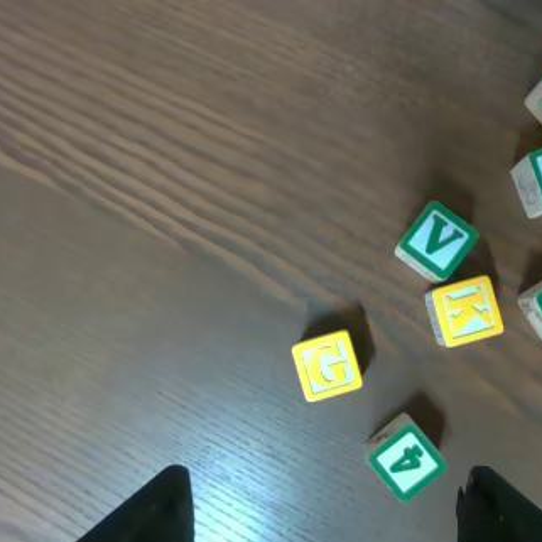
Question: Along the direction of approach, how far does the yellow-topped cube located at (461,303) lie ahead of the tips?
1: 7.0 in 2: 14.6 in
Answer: 1

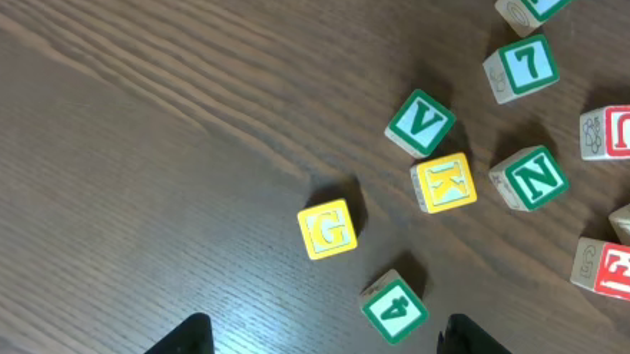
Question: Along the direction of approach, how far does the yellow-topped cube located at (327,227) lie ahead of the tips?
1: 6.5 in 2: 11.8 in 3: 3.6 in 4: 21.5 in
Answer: 1

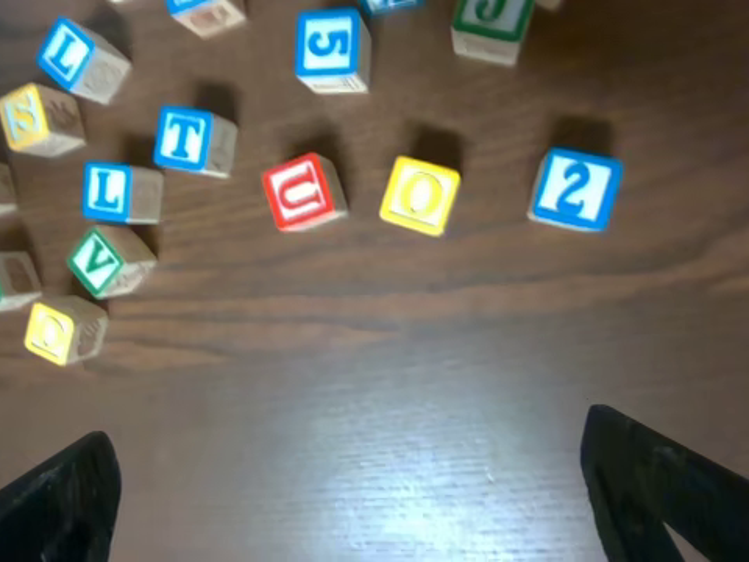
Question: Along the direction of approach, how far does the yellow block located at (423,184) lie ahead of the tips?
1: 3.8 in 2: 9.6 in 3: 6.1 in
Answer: 3

